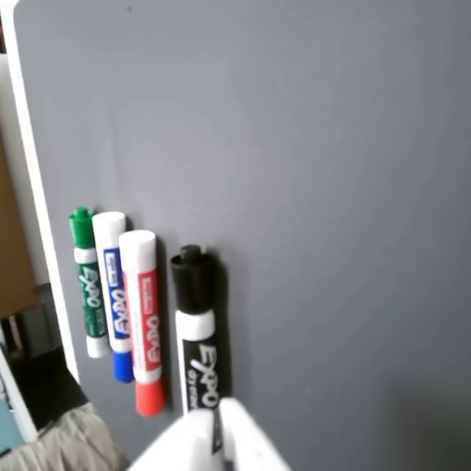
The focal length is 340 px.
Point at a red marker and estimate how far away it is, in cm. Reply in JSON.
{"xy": [135, 244], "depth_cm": 16.9}
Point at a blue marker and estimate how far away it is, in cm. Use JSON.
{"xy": [110, 225], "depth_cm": 19.3}
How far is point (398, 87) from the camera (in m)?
0.07
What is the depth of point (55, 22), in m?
0.22
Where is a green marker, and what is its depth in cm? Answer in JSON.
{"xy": [85, 257], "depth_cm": 24.3}
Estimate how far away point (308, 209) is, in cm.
10.0
